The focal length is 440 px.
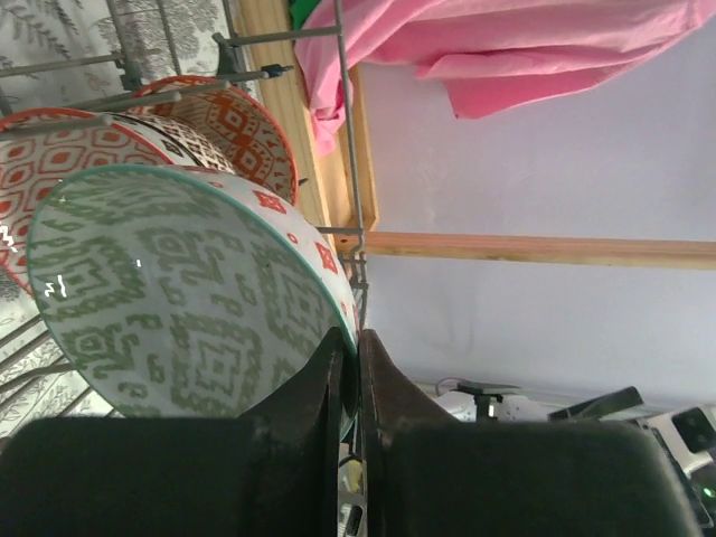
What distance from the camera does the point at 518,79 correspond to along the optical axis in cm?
55.7

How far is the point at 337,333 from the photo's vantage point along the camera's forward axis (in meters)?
0.127

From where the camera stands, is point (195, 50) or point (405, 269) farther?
point (405, 269)

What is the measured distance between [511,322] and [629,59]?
1.563ft

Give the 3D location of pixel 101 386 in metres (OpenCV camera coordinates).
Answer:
(-0.100, 0.043, 0.166)

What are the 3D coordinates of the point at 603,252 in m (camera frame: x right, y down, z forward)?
(0.314, -0.028, 0.558)

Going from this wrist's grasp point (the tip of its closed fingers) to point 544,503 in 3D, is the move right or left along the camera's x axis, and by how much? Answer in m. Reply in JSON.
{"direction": "right", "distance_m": 0.016}

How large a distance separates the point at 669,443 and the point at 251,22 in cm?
63.1

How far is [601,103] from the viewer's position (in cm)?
58.1

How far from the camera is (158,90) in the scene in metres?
0.245

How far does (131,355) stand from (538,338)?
0.795 metres

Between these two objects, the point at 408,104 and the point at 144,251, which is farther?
the point at 408,104

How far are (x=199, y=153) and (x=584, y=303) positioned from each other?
0.740 m

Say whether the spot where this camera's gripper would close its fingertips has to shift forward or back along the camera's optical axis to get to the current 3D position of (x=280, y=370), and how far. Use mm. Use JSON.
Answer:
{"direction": "forward", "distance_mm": 19}

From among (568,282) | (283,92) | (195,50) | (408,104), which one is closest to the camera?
(195,50)

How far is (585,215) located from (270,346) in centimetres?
64.2

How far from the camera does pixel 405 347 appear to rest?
0.961 metres

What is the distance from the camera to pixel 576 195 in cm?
65.8

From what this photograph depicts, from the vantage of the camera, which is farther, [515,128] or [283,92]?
[515,128]

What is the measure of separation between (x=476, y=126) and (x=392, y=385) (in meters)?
0.633

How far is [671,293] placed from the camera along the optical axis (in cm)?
70.4

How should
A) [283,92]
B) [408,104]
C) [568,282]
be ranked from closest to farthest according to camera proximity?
[283,92], [408,104], [568,282]

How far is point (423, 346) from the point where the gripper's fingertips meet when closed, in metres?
0.816

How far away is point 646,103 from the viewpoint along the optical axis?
1.851ft

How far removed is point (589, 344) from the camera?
804 mm

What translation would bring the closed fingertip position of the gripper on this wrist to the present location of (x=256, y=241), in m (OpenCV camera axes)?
(-0.033, -0.030, 0.002)

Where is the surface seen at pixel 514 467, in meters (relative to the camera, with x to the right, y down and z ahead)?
(0.011, 0.014, 0.031)
